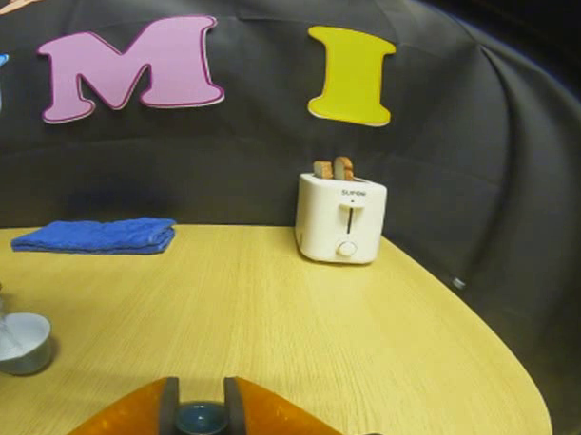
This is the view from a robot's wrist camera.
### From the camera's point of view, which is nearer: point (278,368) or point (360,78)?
point (278,368)

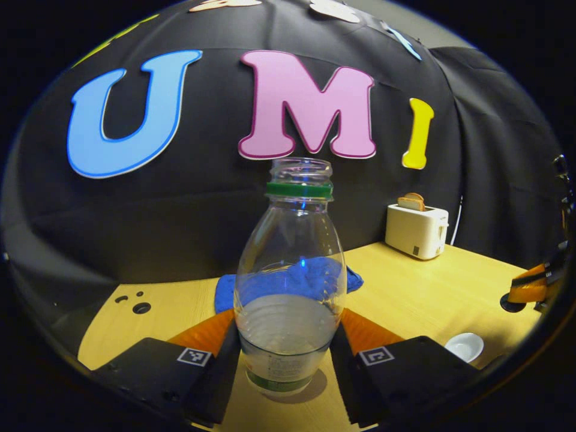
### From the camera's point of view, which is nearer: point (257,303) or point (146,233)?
point (257,303)

